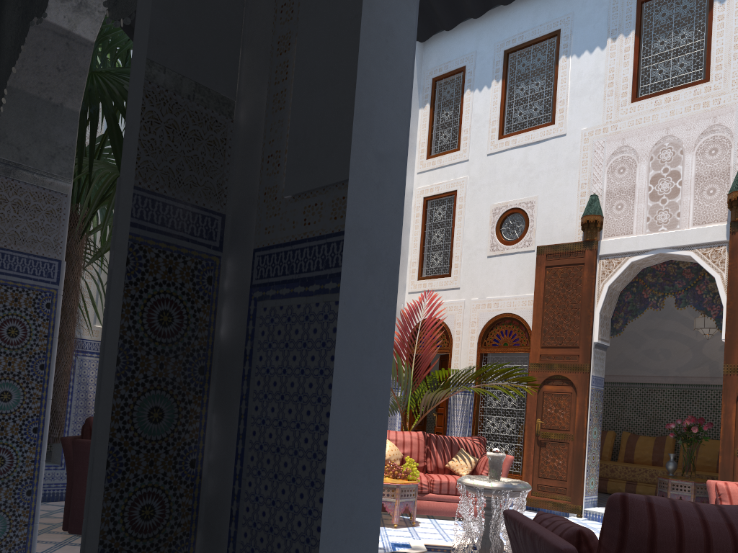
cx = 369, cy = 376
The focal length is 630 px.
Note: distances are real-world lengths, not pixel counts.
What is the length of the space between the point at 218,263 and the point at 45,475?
11.9ft

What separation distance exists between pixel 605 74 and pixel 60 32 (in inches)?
203

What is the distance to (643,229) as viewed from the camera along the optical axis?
5.50 m

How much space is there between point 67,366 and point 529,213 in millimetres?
4610

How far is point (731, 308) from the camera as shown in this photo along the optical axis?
194 inches

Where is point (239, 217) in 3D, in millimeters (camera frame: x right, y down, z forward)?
(-327, -400, 1595)

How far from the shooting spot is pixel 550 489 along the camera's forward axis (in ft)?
19.0

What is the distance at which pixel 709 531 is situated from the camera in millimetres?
1476

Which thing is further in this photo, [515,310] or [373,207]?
[515,310]

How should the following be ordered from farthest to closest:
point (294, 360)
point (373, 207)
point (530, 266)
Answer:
point (530, 266) > point (294, 360) > point (373, 207)

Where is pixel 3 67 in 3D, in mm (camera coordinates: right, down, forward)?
(-1218, -1031, 2107)

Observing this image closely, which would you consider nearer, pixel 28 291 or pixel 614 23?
pixel 28 291

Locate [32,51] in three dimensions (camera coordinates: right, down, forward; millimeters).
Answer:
(-1176, -1135, 2204)

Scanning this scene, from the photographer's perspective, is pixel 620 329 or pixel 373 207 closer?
pixel 373 207

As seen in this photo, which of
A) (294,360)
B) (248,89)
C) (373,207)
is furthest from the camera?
(248,89)

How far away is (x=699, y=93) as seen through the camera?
17.3 feet

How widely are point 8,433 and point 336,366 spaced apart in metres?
1.70

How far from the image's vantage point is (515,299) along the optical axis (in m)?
6.31

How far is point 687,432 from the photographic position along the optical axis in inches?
233

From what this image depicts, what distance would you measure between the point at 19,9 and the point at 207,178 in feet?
3.64

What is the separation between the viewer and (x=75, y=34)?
7.47 feet

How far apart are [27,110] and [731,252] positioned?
4.87 m

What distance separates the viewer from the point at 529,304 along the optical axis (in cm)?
620
